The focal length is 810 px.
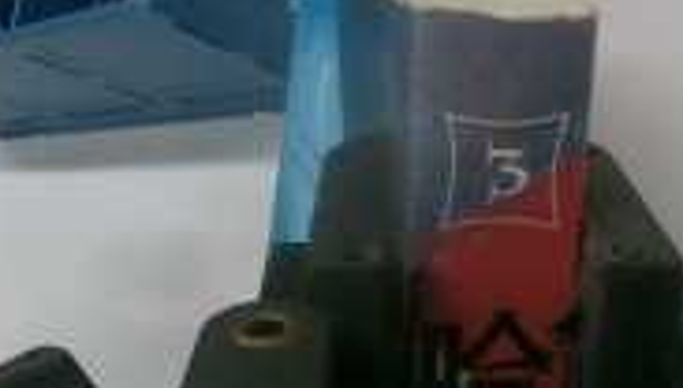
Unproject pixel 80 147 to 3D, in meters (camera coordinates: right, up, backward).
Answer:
(-0.129, 0.024, -0.408)

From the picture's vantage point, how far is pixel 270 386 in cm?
6.6

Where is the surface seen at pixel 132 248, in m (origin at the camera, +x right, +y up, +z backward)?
(-0.092, -0.023, -0.365)

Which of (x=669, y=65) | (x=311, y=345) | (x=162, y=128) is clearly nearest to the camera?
(x=311, y=345)

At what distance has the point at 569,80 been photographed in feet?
0.248

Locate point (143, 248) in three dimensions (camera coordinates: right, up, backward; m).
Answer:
(-0.086, -0.023, -0.361)

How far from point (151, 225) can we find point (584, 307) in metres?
0.300

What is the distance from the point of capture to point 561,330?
8.2cm

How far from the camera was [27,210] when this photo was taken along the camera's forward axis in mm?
424

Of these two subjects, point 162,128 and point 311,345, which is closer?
point 311,345

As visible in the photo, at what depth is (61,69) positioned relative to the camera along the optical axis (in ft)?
1.019

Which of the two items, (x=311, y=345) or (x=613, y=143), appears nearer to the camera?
(x=311, y=345)

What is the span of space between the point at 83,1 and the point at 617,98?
0.672ft

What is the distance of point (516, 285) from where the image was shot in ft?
0.267

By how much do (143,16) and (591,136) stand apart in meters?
0.139

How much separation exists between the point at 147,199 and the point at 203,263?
5.1 centimetres

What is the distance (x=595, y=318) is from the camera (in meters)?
0.078

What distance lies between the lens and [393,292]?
0.265ft

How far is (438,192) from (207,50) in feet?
0.653

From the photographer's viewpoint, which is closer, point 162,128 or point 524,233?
point 524,233

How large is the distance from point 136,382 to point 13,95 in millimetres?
136

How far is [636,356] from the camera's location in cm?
7.8

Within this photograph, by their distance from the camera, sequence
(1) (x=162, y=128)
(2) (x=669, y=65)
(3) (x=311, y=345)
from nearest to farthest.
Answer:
1. (3) (x=311, y=345)
2. (2) (x=669, y=65)
3. (1) (x=162, y=128)
